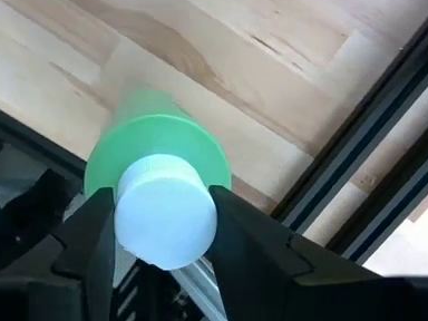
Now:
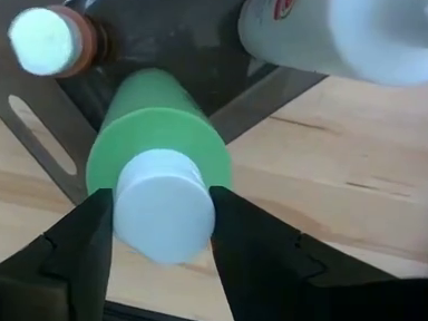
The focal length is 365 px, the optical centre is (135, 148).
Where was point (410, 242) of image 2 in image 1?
[290, 121]
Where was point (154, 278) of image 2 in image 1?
[33, 84]
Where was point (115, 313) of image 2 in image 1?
out of view
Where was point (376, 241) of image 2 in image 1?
[260, 109]
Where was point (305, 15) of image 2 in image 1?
out of view
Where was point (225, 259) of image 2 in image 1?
on the gripper
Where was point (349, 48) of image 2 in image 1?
out of view
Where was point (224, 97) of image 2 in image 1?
out of view
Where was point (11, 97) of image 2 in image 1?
out of view
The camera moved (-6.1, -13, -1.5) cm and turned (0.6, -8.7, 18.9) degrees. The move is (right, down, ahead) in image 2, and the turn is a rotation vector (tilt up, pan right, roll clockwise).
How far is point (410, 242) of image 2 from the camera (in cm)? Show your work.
In image 1: (290, 121)
Lens distortion: too large to triangulate
Estimated depth ≈ 26.6 cm
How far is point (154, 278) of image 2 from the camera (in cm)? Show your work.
In image 1: (33, 84)
Lens distortion: small
Corrected for the turn = (33, 84) rotated by (-0.6, 8.7, -18.9) degrees = (76, 116)
Parallax in y = 116 − 278 = -162 px
Pixels from centre = 116 − 148 = -32 px
Depth = (focal length × move down − pixels from centre × move ahead) / parallax = (365 × (-13) − (-32) × (-1.5)) / (-162) = (-4745 − 48) / (-162) = -4793 / (-162) = 29.6 cm
